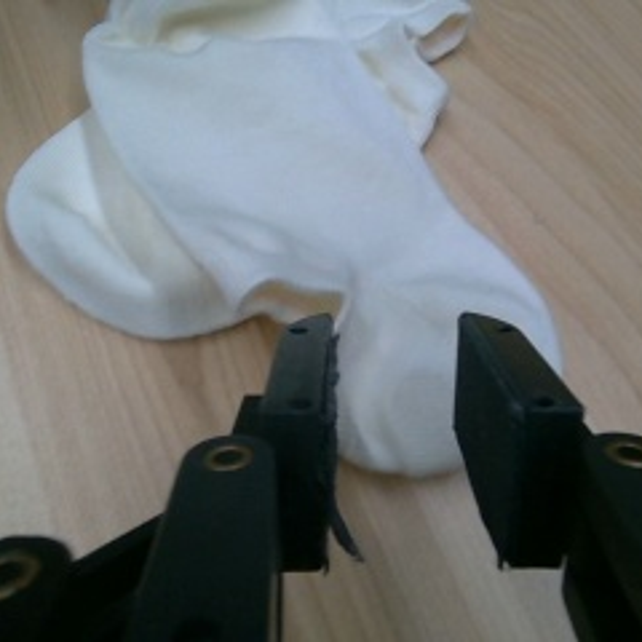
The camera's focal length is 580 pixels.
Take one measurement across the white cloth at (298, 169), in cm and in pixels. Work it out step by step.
Physical size ≈ 14.9 cm
Opposite edges: (83, 49), (547, 310)
Apparent size = √((547 - 83)² + (310 - 49)²) = 532 px
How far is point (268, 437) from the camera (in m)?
0.07
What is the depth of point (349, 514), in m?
0.13
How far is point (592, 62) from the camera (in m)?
0.21
